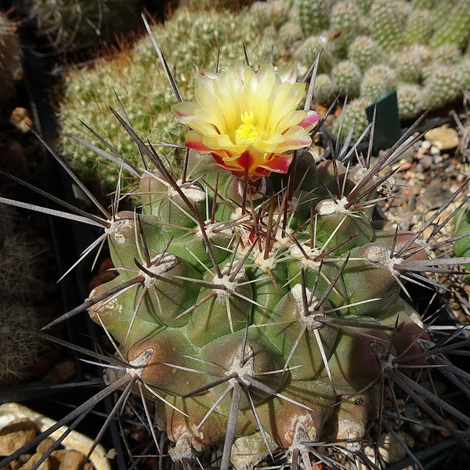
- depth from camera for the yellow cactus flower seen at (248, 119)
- Maybe 17.3 cm.
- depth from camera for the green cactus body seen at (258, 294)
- Maybe 18.1 cm.
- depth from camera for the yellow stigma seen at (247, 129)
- Maybe 17.4 cm.
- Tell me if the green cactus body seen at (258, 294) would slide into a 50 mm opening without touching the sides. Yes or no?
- no
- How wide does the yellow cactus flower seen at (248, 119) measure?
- roughly 4.2 cm
